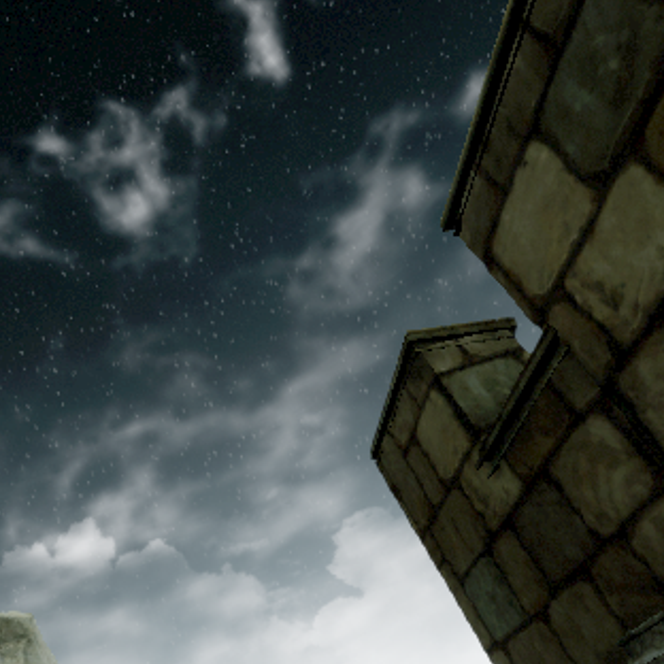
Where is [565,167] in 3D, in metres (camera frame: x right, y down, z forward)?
(0.82, -0.58, 2.65)

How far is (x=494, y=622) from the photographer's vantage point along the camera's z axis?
4.01m

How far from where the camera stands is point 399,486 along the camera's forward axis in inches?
186

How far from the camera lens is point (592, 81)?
2.45 m

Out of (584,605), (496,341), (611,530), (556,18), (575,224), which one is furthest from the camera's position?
(496,341)

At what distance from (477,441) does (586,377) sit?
0.98 m

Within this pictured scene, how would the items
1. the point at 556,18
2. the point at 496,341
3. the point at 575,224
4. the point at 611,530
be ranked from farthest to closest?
the point at 496,341 > the point at 611,530 > the point at 575,224 > the point at 556,18

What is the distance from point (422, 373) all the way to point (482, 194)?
1245 mm

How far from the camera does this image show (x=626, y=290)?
8.33 feet

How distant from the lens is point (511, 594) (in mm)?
3757

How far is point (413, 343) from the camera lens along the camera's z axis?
406cm

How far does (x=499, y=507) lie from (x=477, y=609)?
3.05 ft

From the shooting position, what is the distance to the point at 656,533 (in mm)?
2691

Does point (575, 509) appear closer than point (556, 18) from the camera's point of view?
No

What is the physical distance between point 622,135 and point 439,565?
302 centimetres

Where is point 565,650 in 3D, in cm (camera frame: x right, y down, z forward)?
(112, 158, 344)

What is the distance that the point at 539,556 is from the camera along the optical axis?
343cm

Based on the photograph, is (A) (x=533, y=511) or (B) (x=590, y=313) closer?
(B) (x=590, y=313)

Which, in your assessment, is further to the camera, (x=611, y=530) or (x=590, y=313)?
(x=611, y=530)

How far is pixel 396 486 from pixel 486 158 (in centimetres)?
251

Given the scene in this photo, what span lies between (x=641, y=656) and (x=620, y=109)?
2108 mm

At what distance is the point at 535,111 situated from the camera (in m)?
2.73

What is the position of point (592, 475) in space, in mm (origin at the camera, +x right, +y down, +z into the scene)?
(1048, 606, 2937)
